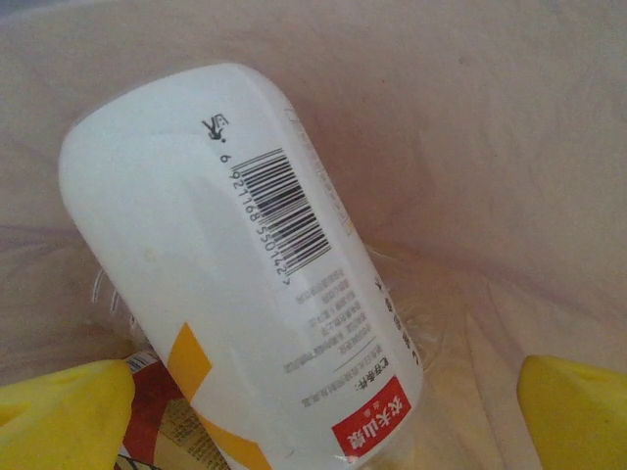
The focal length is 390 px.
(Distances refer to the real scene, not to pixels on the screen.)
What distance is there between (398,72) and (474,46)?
0.022 metres

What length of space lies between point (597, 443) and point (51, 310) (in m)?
0.266

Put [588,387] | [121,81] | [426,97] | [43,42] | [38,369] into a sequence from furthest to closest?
[38,369]
[121,81]
[43,42]
[426,97]
[588,387]

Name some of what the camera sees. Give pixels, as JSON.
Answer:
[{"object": "white bottle", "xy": [225, 274]}]

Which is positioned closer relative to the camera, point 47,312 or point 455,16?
point 455,16

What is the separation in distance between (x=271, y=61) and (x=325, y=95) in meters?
0.022

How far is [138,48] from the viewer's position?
13.4cm

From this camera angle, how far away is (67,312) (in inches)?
9.43

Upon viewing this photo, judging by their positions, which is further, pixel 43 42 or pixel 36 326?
pixel 36 326

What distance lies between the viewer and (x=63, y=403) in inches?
2.76

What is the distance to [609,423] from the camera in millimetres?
65

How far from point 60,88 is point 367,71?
0.388ft

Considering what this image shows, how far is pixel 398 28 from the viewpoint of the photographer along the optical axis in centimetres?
9.0

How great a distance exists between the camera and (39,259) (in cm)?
21.0

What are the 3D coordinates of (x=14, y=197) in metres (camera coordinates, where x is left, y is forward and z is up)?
(0.140, 0.175, 0.018)

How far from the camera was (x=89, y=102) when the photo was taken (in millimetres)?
155

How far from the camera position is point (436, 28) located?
0.274 feet

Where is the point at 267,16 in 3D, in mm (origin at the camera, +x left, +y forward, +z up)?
(15, 111, 64)
